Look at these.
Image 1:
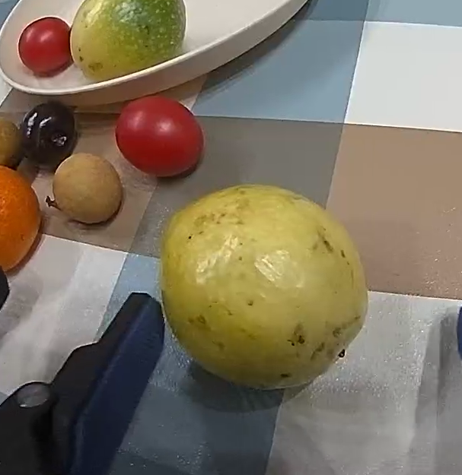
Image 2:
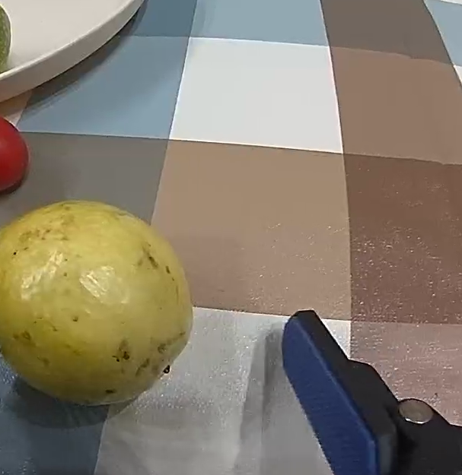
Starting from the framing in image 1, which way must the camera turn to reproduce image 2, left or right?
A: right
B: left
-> A
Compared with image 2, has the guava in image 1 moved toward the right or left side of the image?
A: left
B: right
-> B
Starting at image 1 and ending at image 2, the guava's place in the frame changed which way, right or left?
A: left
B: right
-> A
